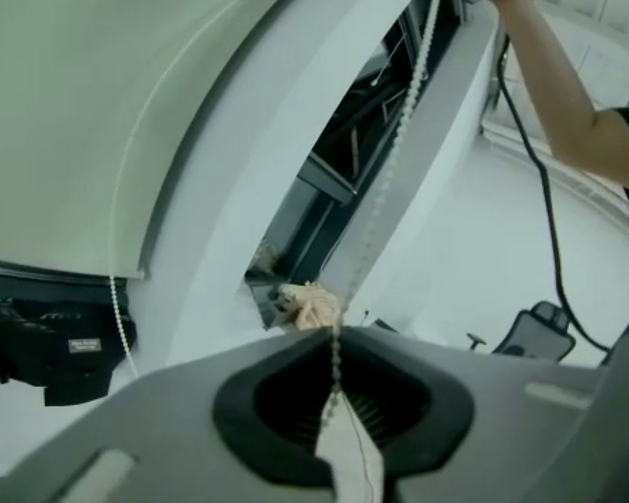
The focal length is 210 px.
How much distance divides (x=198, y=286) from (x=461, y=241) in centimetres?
236.6

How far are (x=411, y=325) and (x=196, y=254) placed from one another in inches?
92.59

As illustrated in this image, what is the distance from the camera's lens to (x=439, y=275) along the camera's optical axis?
2.03m

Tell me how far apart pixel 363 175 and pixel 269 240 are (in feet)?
2.14

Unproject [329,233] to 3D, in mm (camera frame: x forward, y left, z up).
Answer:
(1071, -79, 92)

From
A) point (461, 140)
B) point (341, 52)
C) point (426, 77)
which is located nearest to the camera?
point (341, 52)

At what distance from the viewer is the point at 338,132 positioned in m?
1.03

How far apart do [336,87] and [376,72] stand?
1.07m

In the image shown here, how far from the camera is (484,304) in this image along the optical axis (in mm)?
1809

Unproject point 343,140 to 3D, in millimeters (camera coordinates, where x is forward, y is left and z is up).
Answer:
(1019, -155, 589)

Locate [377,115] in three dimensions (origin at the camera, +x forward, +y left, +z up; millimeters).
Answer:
(928, -326, 702)

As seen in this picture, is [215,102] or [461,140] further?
[461,140]

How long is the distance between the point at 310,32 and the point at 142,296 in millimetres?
580

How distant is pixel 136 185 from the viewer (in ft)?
0.89

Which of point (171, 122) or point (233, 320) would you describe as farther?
point (233, 320)

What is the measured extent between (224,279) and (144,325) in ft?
0.86

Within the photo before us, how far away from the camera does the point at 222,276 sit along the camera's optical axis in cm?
30.4

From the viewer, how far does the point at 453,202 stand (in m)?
1.97

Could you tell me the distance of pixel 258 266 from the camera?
1.05m

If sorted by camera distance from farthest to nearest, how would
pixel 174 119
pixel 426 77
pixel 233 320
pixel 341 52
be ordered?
pixel 426 77 > pixel 233 320 > pixel 174 119 > pixel 341 52

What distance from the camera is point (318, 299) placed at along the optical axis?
94.3 centimetres

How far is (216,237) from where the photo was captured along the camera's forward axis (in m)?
0.26
